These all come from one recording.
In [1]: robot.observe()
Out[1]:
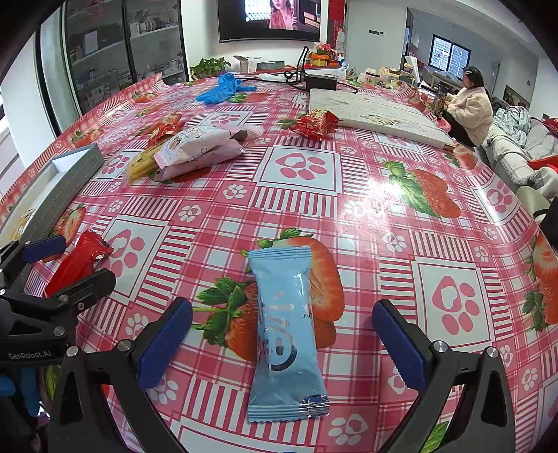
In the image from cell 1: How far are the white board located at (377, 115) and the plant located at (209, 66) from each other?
That's roughly 1956 mm.

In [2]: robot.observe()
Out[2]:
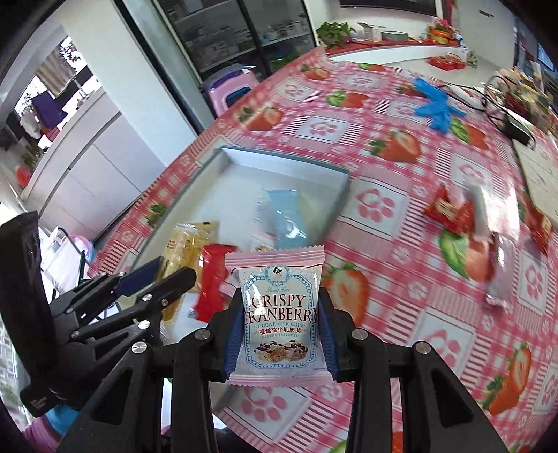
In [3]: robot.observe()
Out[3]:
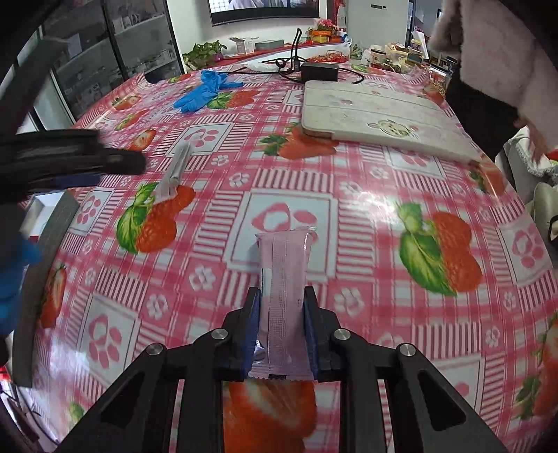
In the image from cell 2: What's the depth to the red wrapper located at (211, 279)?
207 mm or so.

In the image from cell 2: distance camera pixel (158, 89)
741 mm, roughly.

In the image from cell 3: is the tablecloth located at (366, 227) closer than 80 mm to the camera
No.

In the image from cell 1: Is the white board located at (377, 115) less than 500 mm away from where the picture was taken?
Yes.

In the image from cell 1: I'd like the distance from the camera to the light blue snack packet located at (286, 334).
Maybe 88 mm.

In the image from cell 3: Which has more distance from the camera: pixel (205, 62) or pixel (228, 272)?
Looks like pixel (205, 62).

